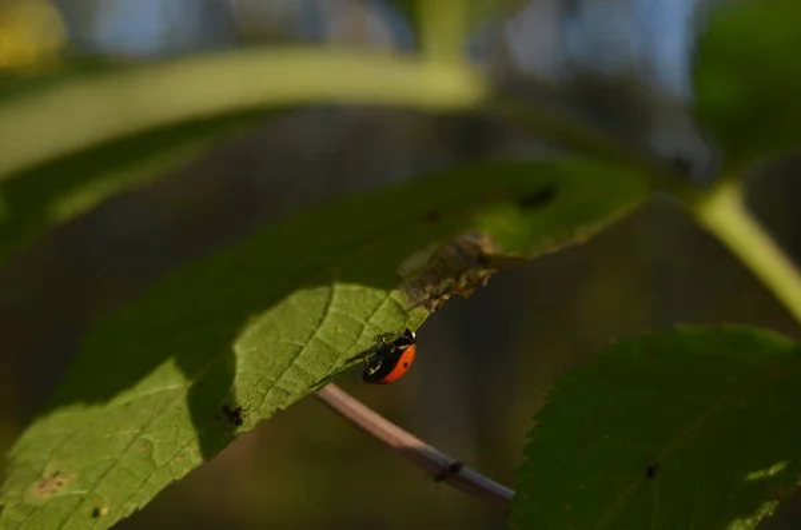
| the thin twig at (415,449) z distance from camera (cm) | 14.7 |
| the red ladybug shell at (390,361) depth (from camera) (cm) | 16.2 |
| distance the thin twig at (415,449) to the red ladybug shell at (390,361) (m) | 0.018 |
